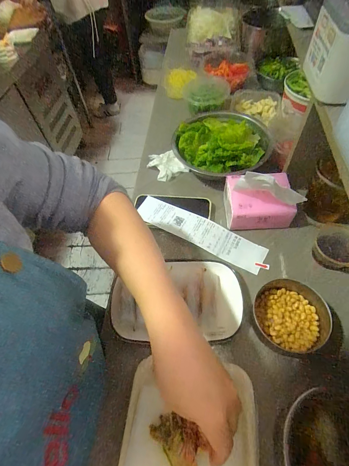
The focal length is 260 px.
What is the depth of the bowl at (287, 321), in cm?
36.6
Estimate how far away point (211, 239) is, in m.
0.46
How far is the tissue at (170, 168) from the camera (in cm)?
56.4
